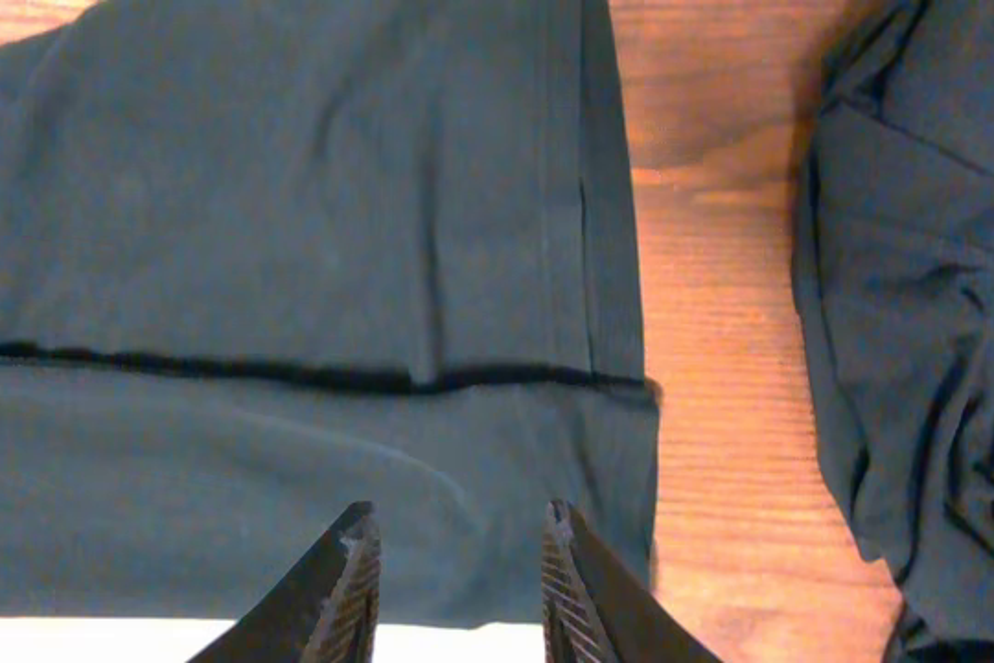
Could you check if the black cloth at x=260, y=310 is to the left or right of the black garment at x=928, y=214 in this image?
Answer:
left
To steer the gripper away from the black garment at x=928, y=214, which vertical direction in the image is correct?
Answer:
down
